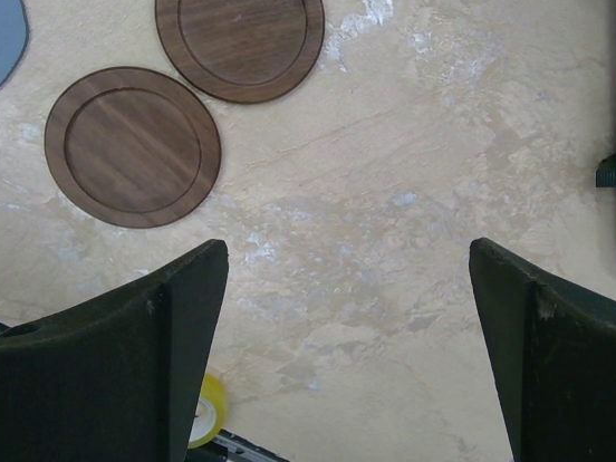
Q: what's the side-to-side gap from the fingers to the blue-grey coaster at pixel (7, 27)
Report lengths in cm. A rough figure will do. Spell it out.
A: Seventeen centimetres left
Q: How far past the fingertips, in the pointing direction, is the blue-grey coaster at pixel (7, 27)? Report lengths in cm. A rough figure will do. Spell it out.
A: Twelve centimetres
